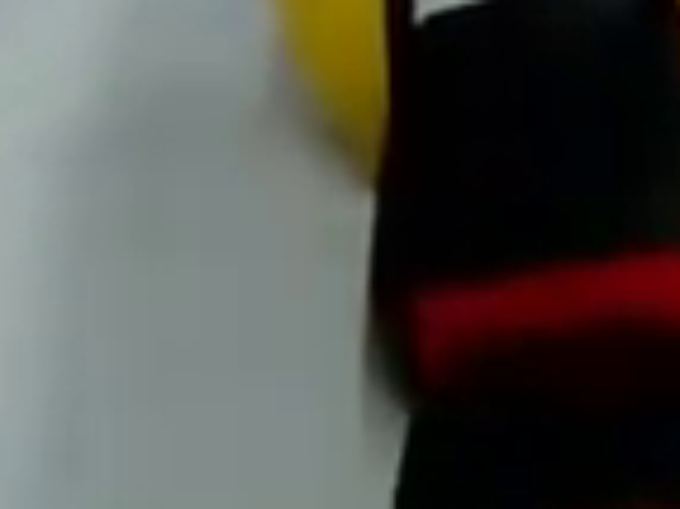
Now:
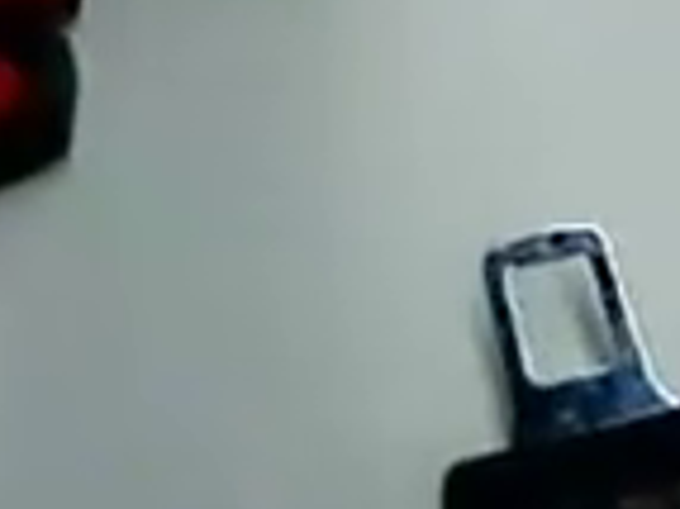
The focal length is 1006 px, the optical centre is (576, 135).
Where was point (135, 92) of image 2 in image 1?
out of view
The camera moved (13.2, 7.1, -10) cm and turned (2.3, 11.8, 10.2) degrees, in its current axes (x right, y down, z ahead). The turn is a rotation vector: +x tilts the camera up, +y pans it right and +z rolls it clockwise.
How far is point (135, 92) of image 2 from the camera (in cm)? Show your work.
Same point in image 1: out of view, so can't triangulate
Estimated depth ≈ 22.3 cm
